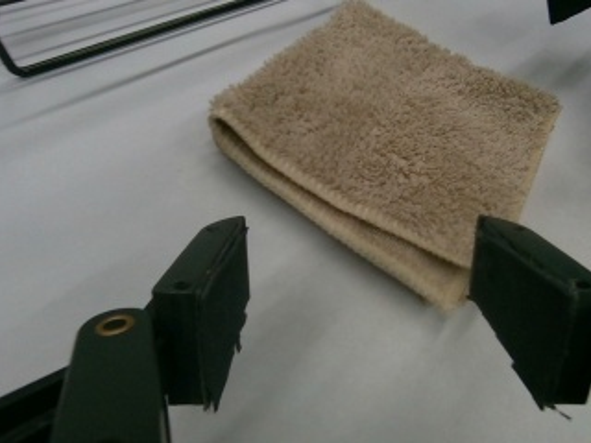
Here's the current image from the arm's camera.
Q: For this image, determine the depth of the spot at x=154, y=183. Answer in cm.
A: 16.7
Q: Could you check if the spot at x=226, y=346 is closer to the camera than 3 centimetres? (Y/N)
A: N
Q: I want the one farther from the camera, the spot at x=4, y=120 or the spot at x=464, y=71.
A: spot at x=464, y=71
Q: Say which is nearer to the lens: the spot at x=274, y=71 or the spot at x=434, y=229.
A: spot at x=434, y=229
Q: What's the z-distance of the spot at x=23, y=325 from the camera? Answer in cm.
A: 13.2
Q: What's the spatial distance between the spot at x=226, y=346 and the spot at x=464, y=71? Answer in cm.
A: 18.9
